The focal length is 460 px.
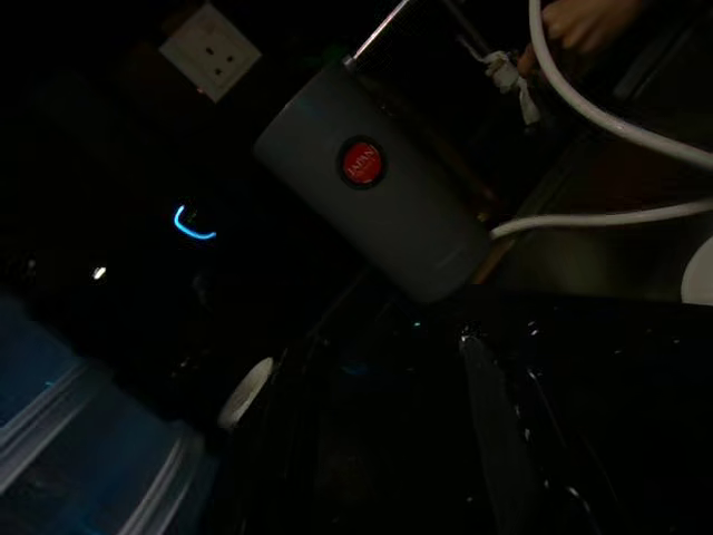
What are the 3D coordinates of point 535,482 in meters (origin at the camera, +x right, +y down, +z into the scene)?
(0.026, 0.032, 0.067)

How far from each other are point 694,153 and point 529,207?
18.0cm

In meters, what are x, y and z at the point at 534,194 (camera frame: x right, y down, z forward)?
(0.195, -0.081, 0.511)

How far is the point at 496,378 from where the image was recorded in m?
0.087

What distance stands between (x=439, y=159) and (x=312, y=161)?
174mm

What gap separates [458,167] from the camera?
1.788 ft

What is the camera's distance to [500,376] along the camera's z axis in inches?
3.38

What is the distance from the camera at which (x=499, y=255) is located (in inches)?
19.47

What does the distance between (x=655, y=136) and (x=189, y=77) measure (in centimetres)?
47.8

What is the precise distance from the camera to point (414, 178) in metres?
0.456

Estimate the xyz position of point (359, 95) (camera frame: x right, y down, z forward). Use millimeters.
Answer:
(-2, -165, 437)

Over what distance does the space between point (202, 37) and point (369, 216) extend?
0.978 feet

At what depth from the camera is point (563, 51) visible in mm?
480

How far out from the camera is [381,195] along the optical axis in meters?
0.448

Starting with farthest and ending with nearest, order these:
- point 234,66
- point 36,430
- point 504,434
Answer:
point 234,66, point 36,430, point 504,434

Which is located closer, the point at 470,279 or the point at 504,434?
the point at 504,434

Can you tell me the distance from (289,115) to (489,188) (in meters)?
0.266

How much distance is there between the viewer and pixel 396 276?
489mm

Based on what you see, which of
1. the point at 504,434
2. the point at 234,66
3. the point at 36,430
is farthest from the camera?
the point at 234,66

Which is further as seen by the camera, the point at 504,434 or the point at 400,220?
the point at 400,220

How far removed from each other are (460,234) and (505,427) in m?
0.405

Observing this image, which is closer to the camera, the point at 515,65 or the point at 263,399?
the point at 263,399

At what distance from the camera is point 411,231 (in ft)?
1.508
